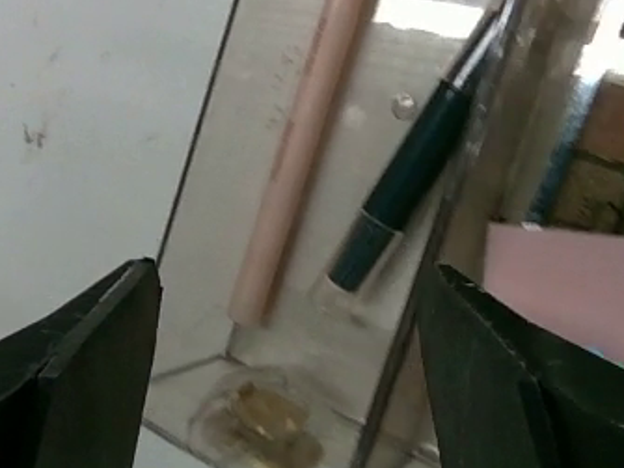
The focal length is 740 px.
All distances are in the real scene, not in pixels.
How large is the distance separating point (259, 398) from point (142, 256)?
92mm

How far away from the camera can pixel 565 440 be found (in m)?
0.071

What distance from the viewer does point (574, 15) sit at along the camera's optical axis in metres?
0.227

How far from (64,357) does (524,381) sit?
2.25 inches

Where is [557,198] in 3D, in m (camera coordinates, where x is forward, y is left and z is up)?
(0.210, -0.070, 0.010)

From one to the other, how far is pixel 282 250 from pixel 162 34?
10.2cm

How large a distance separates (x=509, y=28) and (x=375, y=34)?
0.083 metres

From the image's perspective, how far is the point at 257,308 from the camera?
272 mm

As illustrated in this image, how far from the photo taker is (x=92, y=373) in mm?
105

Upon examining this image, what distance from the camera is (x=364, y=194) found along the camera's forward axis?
0.258m

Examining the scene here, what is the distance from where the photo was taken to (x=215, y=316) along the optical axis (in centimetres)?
28.4

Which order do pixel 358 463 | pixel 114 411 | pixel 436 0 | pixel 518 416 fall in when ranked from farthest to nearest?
pixel 436 0
pixel 358 463
pixel 114 411
pixel 518 416

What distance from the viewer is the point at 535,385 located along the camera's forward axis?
0.085 m

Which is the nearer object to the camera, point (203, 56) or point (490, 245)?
point (490, 245)

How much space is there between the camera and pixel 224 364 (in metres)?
0.276

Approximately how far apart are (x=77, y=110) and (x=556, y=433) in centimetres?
27.6

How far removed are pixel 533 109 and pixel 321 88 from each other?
0.243 ft

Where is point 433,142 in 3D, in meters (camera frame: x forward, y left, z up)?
(0.227, -0.037, 0.028)

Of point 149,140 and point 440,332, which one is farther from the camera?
point 149,140

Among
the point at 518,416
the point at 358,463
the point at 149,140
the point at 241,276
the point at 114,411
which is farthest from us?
the point at 149,140

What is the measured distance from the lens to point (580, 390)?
0.083 meters

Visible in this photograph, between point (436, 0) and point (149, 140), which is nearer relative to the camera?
point (436, 0)

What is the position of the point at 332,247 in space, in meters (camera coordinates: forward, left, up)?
(0.263, -0.007, -0.004)
